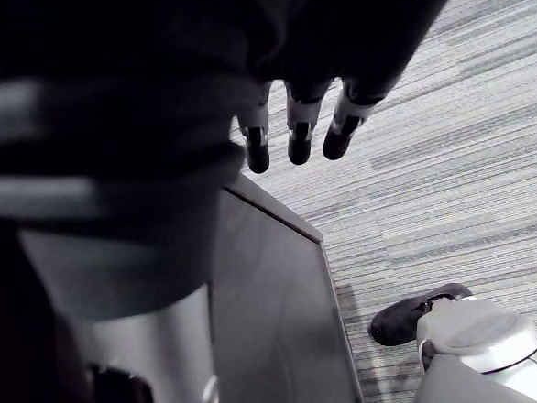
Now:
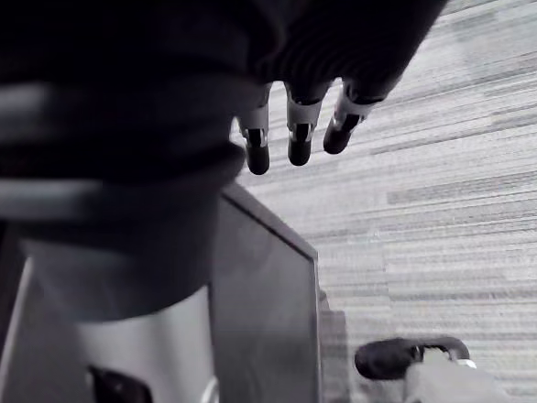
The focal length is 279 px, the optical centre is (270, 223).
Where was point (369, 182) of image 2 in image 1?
[351, 152]
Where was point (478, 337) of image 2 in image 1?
[480, 282]
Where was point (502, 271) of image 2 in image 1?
[492, 215]
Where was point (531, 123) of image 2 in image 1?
[497, 65]
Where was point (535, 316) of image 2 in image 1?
[529, 252]
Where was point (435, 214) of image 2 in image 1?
[420, 172]
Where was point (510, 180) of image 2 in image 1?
[486, 126]
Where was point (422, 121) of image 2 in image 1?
hidden
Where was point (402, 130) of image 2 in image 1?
hidden
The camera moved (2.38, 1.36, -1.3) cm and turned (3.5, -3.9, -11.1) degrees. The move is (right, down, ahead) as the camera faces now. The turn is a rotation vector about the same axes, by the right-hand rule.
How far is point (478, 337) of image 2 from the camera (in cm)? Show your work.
In image 1: (480, 282)
Lens distortion: small
Corrected for the turn = (480, 282) rotated by (-3.5, 3.9, 11.1) degrees = (497, 348)
Parallax in x = 497 − 478 = 19 px
Pixels from centre = 497 − 270 = 227 px
Depth = (focal length × move right − pixels from centre × move ahead) ÷ parallax = (279 × 2.38 − 227 × (-1.3)) ÷ 19 = (664.02 − (-295.1)) ÷ 19 = 959.12 ÷ 19 = 50.5 cm
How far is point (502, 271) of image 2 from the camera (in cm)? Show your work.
In image 1: (492, 215)
Lens distortion: small
Corrected for the turn = (492, 215) rotated by (-3.5, 3.9, 11.1) degrees = (521, 280)
Parallax in x = 521 − 502 = 19 px
Pixels from centre = 521 − 270 = 251 px
Depth = (focal length × move right − pixels from centre × move ahead) ÷ parallax = (279 × 2.38 − 251 × (-1.3)) ÷ 19 = (664.02 − (-326.3)) ÷ 19 = 990.32 ÷ 19 = 52.1 cm
